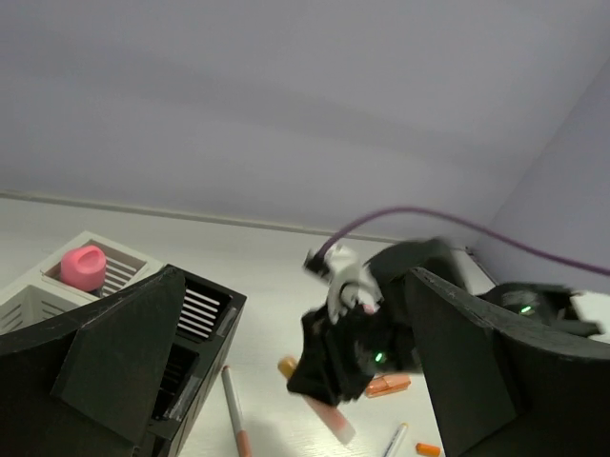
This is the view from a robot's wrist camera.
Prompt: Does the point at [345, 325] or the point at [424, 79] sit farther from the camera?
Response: It's the point at [424, 79].

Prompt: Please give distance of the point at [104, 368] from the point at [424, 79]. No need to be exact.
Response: The distance is about 79 centimetres.

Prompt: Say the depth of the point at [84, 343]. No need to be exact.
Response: I'd say 8 centimetres.

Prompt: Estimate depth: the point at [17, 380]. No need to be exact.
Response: 7 centimetres.

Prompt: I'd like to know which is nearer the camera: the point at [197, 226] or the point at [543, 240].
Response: The point at [197, 226] is closest.

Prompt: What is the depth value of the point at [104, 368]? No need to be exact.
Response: I'd estimate 9 centimetres.

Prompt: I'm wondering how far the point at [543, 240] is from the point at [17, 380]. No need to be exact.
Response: My estimate is 106 centimetres.

